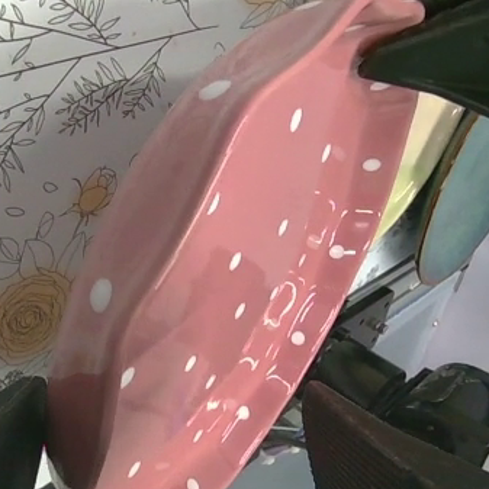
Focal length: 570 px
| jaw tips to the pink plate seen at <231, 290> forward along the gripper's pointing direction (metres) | 0.046 |
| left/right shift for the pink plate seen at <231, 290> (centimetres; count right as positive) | 1.9 |
